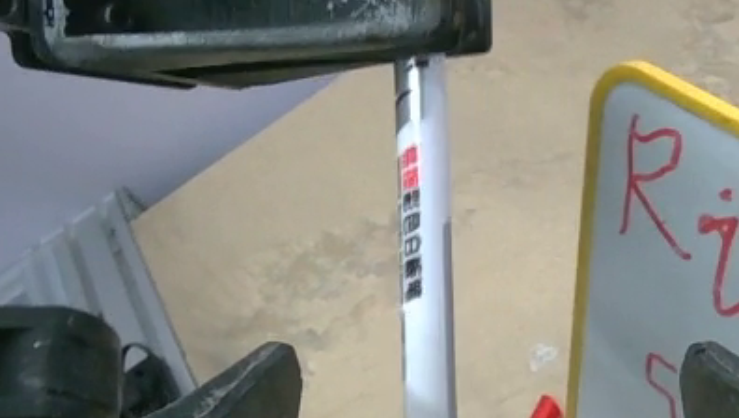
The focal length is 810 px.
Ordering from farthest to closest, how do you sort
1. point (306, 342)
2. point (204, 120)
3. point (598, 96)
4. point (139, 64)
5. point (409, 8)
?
point (204, 120)
point (306, 342)
point (598, 96)
point (139, 64)
point (409, 8)

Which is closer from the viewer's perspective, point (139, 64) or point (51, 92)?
point (139, 64)

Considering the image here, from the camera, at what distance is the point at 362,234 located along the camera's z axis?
1.828 ft

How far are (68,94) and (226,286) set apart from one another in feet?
0.63

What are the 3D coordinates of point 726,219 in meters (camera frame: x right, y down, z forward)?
(0.103, 0.003, 0.221)

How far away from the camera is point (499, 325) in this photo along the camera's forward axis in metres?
0.46

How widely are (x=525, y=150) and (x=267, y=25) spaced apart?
393 millimetres

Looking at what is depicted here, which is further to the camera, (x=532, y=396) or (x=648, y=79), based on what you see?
(x=532, y=396)

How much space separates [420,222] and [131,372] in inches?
17.18

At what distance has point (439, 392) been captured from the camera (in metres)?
0.15

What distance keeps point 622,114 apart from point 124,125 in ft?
1.64

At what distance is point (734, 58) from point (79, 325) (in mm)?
420

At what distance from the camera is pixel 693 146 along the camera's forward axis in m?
0.22

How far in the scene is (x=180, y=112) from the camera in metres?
0.68

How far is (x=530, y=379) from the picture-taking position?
426 mm

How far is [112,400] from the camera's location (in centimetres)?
40.1

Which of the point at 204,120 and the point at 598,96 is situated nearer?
the point at 598,96

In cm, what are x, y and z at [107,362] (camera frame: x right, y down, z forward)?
(-12.4, 7.5, 40.9)

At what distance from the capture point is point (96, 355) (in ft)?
1.33

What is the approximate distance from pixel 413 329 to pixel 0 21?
0.331ft

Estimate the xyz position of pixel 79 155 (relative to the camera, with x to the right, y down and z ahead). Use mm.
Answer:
(-220, -39, 674)

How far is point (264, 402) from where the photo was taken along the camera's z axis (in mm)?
143

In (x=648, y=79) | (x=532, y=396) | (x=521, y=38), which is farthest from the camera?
(x=521, y=38)
